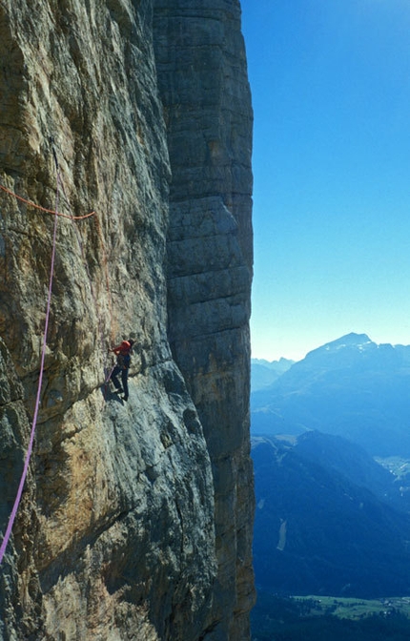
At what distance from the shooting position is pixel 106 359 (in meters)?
12.5

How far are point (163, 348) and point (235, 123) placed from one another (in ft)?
47.9

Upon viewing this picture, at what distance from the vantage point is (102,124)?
1272 cm

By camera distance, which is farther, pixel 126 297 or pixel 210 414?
pixel 210 414

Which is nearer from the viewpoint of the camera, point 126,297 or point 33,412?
point 33,412

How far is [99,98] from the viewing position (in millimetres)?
12539

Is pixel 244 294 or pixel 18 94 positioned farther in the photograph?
pixel 244 294

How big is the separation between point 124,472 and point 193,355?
37.9 feet

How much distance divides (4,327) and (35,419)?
138 cm

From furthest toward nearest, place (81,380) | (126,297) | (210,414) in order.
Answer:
(210,414) > (126,297) > (81,380)

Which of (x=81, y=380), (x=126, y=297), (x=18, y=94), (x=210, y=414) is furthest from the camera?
(x=210, y=414)

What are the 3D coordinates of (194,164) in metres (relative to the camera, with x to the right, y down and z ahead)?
(-0.44, -6.81, 24.28)

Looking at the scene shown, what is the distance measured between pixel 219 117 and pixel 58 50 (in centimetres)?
1547

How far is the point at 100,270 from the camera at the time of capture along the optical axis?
1217cm

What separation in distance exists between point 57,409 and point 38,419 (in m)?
0.46

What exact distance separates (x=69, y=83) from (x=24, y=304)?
16.2 feet

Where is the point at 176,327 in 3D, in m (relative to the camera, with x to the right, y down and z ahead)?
(-1.17, 0.30, 23.08)

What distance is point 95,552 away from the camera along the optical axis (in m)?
10.6

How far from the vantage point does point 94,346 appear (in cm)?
1107

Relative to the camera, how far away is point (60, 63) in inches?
409

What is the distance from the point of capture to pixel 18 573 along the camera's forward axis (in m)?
7.75

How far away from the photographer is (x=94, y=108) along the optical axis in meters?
11.9

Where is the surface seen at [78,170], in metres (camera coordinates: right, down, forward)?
(-2.51, -2.99, 11.06)
